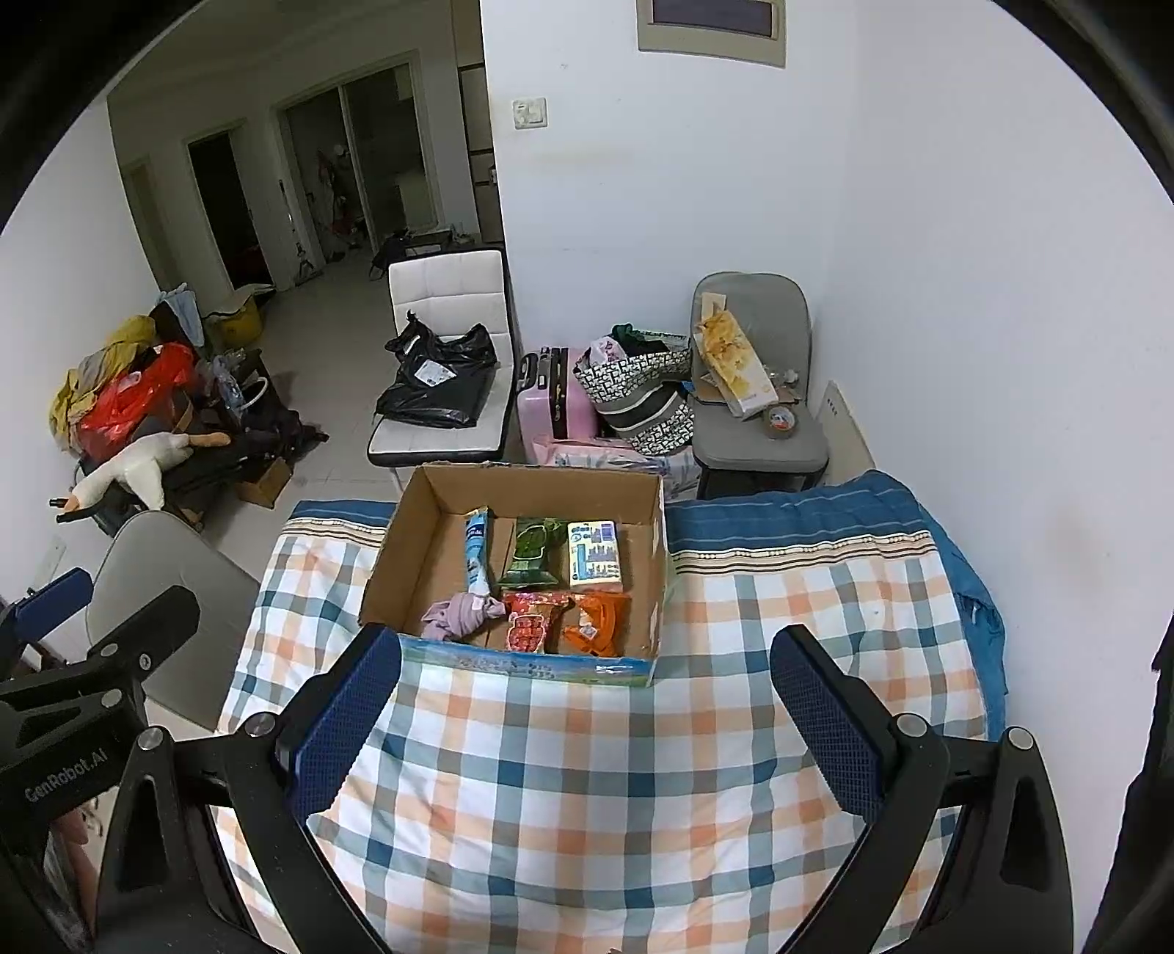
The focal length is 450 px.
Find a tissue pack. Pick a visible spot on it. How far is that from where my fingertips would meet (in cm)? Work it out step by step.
Where the fingertips would meet: at (586, 622), depth ≈ 12.9 cm
Tissue pack: at (596, 556), depth ≈ 56.2 cm
Ahead = object depth − fingertip depth = 56.2 − 12.9 = 43.3 cm
Right of the fingertips ≈ 1.7 cm
Down from the fingertips ≈ 3.7 cm
Straight-line distance = √(ahead² + right² + down²) = √(43.3² + 1.7² + 3.7²) = 43.5 cm
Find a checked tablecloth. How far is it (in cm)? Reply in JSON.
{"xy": [624, 793], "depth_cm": 41.6}
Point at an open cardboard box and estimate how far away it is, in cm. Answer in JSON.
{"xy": [412, 544], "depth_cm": 58.5}
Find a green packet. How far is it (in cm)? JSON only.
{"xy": [530, 552], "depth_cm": 57.4}
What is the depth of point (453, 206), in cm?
328.6
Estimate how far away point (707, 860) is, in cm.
36.0
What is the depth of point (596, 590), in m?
0.550
